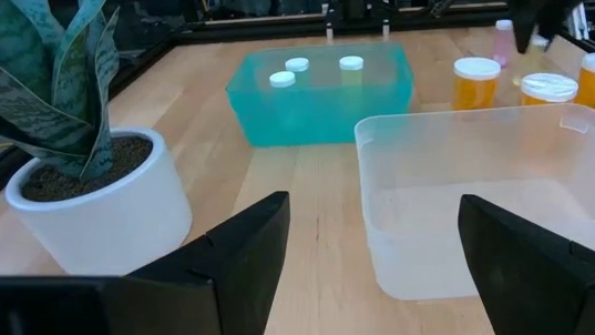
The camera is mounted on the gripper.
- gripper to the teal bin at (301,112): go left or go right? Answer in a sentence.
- Horizontally, the teal bin at (301,112) is offset from the gripper to the left.
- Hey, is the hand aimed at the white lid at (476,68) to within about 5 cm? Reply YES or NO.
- NO
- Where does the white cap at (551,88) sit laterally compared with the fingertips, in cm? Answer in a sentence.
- The lateral shift required before the jaws line up with the white cap at (551,88) is 17.4 cm to the right.
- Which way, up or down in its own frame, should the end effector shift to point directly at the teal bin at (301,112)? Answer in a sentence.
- For pointing at the teal bin at (301,112), the required vertical shift in the gripper's own frame is down.
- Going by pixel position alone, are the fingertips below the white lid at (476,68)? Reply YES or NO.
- YES.
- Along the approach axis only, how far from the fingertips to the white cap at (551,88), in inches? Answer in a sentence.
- Counting only the direction the gripper points, the white cap at (551,88) is ahead of the jaw tips by 8.7 in.
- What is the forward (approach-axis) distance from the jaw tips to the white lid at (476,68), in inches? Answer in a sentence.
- To be level with the white lid at (476,68), the gripper must still advance 10.9 in.
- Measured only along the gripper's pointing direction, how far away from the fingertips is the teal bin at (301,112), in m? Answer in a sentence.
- The gripper's remaining advance to be level with the teal bin at (301,112) is 0.259 m.
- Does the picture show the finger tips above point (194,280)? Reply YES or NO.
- YES.
